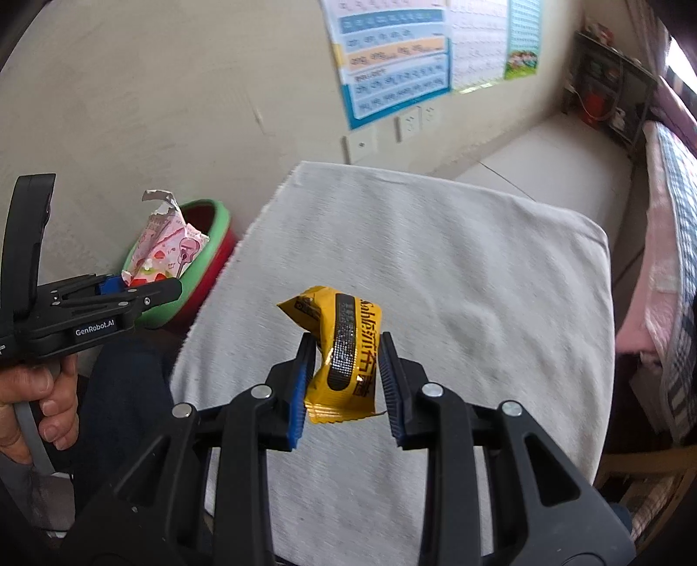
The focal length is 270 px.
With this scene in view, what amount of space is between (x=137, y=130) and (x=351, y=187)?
1.272ft

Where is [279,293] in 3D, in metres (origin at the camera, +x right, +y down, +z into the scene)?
(-0.081, 0.024, 0.317)

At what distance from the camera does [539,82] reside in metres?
0.86

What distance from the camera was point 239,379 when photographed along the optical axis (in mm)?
268

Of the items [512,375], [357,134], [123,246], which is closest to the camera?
[512,375]

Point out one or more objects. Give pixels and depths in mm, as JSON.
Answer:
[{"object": "crumpled yellow wrapper", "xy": [344, 348], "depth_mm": 104}, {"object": "pink wrapper", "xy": [168, 242], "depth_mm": 171}, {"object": "bin", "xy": [218, 227], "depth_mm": 337}, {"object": "blue chart", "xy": [392, 57], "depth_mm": 473}]

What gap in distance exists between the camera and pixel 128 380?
230 mm

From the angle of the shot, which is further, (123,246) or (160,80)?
(123,246)

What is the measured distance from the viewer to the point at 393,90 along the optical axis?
55.1cm

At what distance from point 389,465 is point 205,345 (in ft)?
0.82

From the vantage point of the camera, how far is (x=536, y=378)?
0.21 meters

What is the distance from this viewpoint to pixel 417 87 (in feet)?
1.90

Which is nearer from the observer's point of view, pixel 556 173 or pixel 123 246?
pixel 123 246

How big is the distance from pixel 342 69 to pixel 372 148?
0.816ft

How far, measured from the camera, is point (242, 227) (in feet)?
1.95

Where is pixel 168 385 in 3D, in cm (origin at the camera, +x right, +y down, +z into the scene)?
(-23.2, 14.5, 27.1)

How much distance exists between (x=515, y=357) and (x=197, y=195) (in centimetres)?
58.7

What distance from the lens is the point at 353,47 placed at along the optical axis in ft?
1.35
